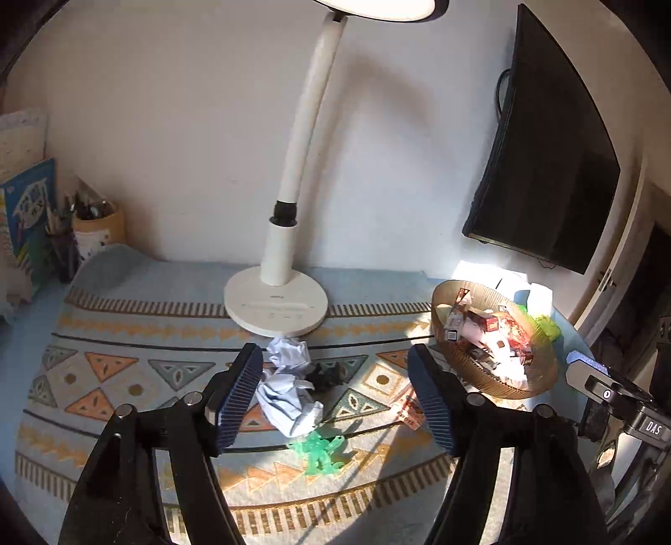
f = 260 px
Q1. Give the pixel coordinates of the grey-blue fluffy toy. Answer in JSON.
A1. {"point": null}

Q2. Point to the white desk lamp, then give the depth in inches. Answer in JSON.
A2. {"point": [277, 306], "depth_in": 14.0}

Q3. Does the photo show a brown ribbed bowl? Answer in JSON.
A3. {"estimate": true}

